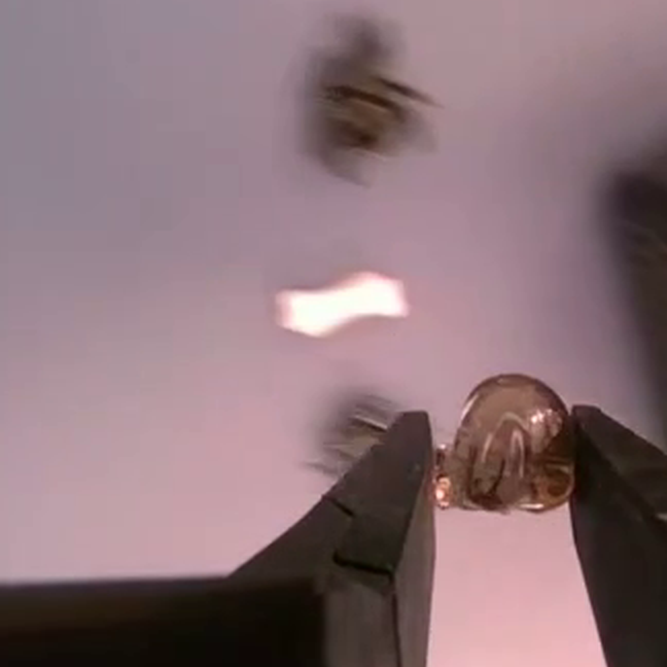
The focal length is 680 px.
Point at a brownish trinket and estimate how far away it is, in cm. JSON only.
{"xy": [497, 451], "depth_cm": 9.9}
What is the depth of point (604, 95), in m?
0.172
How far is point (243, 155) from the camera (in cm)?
14.3
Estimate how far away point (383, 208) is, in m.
0.160
